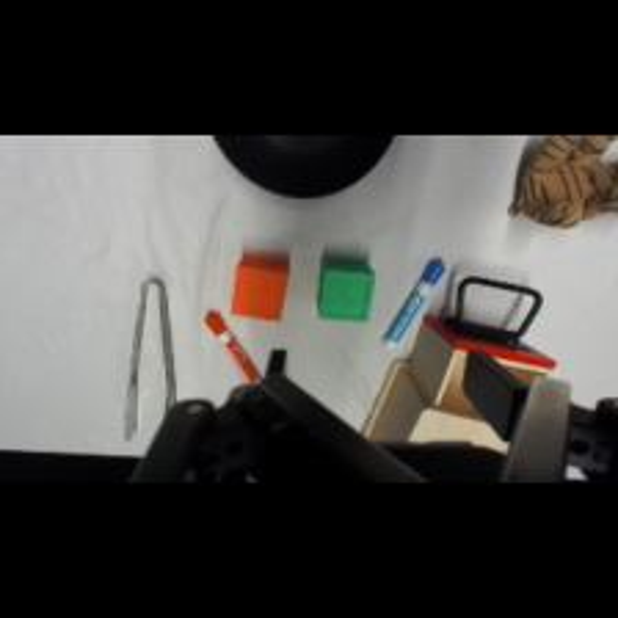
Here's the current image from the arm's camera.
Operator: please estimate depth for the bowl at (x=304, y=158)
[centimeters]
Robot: Approximately 34.9 cm.
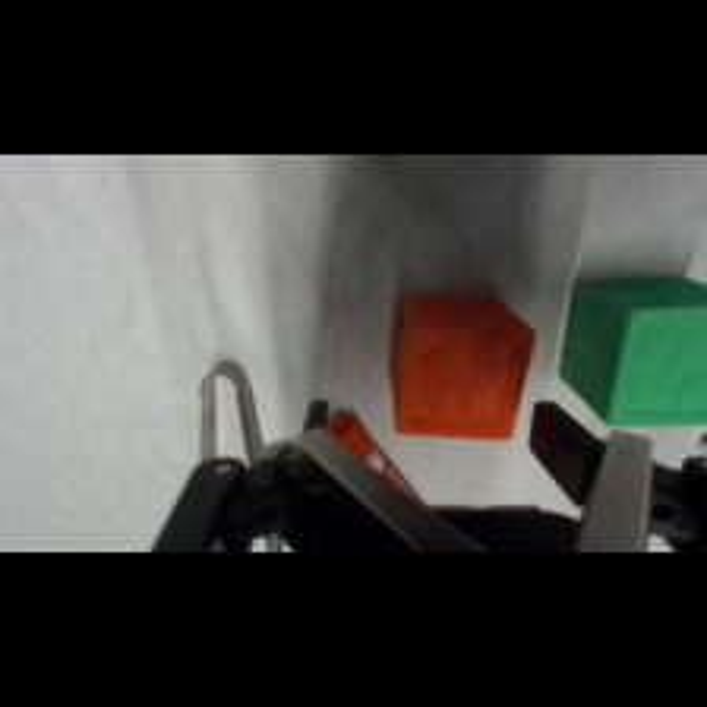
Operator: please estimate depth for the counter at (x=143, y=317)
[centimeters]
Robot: Approximately 22.2 cm.
